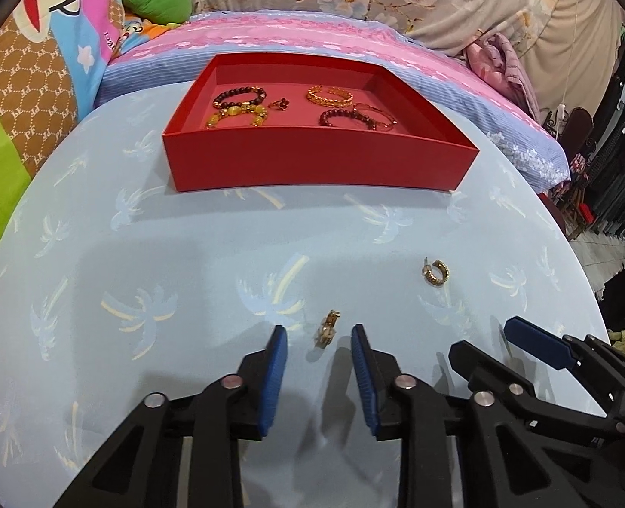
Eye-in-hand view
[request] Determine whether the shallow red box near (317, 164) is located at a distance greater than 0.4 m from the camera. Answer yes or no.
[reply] No.
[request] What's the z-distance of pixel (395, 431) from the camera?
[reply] From the lens, pixel (395, 431) is about 0.063 m away.
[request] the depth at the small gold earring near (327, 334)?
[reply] The distance between the lens and the small gold earring near (327, 334) is 0.123 m.
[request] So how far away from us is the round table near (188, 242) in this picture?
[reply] Relative to the camera, the round table near (188, 242) sits at a depth of 0.150 m.
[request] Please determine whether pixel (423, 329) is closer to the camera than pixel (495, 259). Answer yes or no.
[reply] Yes.
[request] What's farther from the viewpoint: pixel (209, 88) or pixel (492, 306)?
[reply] Between pixel (209, 88) and pixel (492, 306), the one lying at greater depth is pixel (209, 88).
